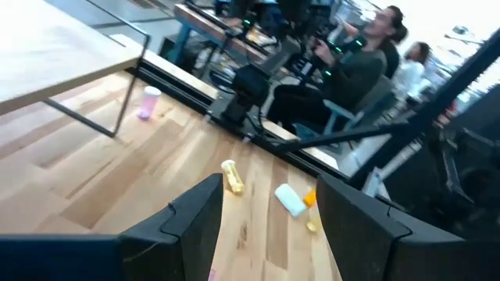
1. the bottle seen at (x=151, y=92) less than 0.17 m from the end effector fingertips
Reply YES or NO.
NO
